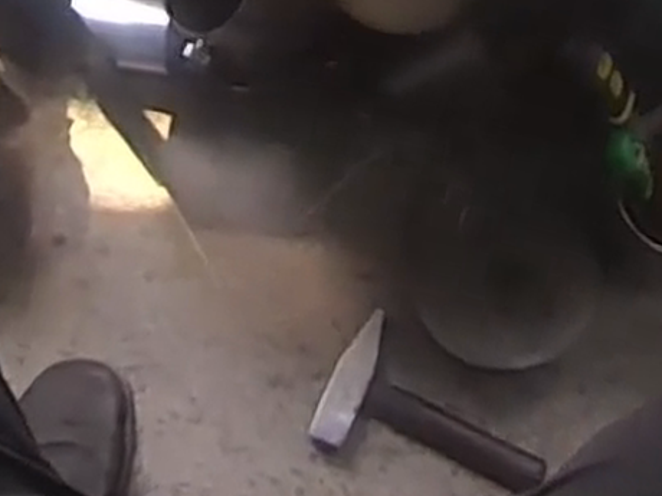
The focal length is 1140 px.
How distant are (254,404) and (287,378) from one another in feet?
0.114

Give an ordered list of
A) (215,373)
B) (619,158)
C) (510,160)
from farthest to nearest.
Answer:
(215,373) > (510,160) > (619,158)

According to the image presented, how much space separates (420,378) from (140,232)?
27.5 centimetres

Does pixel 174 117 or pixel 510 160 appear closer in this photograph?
pixel 510 160

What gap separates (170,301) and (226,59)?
0.700ft

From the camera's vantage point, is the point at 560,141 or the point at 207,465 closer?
the point at 560,141

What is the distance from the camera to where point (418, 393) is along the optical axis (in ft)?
3.148

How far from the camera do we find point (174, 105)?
1011 mm

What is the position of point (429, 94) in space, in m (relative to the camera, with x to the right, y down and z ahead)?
(0.080, -0.125, 0.919)

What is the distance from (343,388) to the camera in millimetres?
939

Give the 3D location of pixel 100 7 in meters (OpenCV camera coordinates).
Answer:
(-0.189, -0.197, 0.938)

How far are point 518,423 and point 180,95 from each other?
1.330 feet

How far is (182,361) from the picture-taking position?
990mm

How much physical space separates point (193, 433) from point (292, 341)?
112 millimetres

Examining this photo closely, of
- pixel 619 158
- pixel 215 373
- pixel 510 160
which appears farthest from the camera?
pixel 215 373

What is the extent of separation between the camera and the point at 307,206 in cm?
98.1

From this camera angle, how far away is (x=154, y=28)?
0.933 metres

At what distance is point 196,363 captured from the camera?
986 millimetres

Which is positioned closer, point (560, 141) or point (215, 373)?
point (560, 141)

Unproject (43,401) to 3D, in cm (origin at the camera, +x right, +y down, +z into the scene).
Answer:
(-22.5, 12.0, 92.3)

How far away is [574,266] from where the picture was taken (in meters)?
0.868

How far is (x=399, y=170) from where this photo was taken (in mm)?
943

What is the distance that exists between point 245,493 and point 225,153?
29.0 centimetres
